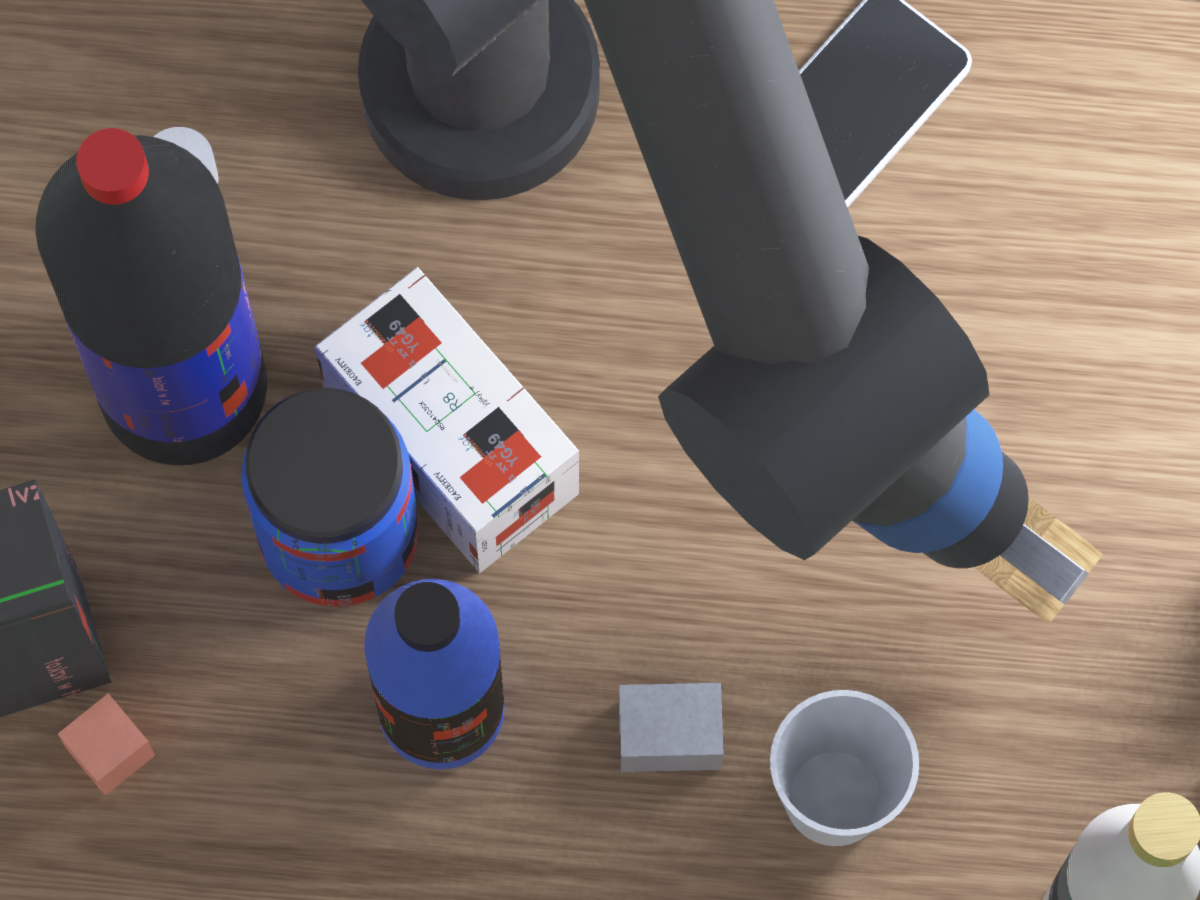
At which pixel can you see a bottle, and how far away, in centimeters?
(1135, 854), 167.0 centimeters

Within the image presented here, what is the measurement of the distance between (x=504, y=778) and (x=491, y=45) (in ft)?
1.202

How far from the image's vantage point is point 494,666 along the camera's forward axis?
1.781 m

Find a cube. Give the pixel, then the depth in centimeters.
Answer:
[106, 744], 186.6 centimeters

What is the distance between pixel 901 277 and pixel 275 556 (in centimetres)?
41.6

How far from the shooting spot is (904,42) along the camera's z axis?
6.587ft

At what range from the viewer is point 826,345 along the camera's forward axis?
5.173 feet

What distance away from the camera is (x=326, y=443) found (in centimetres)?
181.9

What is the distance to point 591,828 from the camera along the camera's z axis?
6.190 feet

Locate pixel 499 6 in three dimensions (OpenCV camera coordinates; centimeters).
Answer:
(-4.8, -21.0, 178.8)

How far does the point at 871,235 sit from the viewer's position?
1983 millimetres

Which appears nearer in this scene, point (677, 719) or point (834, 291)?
point (834, 291)

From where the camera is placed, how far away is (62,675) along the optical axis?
186.8cm

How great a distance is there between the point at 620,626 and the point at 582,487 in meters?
0.076

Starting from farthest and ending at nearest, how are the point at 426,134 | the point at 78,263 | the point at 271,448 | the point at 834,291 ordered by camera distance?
1. the point at 426,134
2. the point at 271,448
3. the point at 78,263
4. the point at 834,291

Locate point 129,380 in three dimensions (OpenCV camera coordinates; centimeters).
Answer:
(-22.7, -3.4, 181.6)

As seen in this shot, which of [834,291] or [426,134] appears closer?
[834,291]

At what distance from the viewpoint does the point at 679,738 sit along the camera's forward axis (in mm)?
1866

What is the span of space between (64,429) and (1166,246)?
58.4 cm
